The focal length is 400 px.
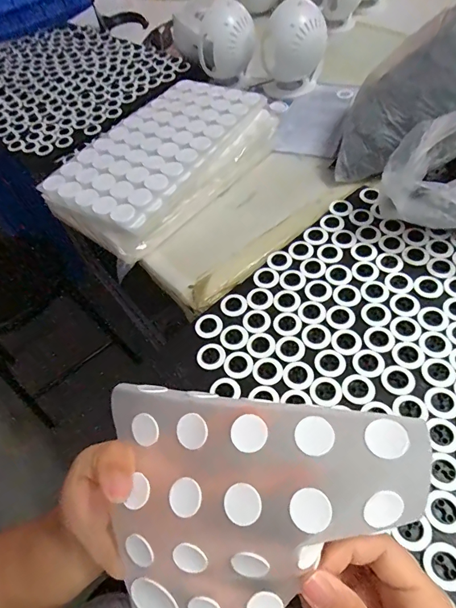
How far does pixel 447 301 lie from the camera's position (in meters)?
0.403

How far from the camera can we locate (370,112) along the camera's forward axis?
493 mm

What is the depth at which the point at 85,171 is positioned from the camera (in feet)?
1.663

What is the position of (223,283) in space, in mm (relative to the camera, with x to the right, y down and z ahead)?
(-5, -23, 450)

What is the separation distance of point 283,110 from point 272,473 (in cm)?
63.5

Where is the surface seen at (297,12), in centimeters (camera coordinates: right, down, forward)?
(10.2, -43.2, 59.1)

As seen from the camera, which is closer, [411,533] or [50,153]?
[411,533]

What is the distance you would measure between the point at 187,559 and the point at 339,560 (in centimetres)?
7.5

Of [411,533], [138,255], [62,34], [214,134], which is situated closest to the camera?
[411,533]

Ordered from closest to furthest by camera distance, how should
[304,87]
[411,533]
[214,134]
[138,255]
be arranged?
1. [411,533]
2. [138,255]
3. [214,134]
4. [304,87]

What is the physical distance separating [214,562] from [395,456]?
0.102 metres

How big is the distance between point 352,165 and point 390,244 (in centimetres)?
13.0

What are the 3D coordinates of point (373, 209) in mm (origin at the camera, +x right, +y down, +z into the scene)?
(177, -115, 487)

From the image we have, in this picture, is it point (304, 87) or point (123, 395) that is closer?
point (123, 395)

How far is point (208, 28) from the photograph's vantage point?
61.7 centimetres

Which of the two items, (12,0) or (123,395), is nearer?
(123,395)

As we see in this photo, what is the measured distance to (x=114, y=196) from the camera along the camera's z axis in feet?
1.580

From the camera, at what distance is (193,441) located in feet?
0.669

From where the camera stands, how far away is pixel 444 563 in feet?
0.918

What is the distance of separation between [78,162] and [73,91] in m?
0.289

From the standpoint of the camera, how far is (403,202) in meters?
0.431

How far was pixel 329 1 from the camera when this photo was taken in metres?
0.758

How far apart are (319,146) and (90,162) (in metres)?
0.343
